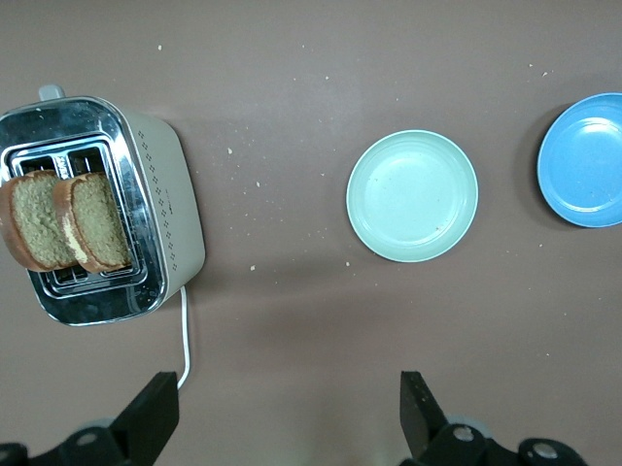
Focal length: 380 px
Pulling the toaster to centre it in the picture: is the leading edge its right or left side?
right
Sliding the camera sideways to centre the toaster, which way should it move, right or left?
left
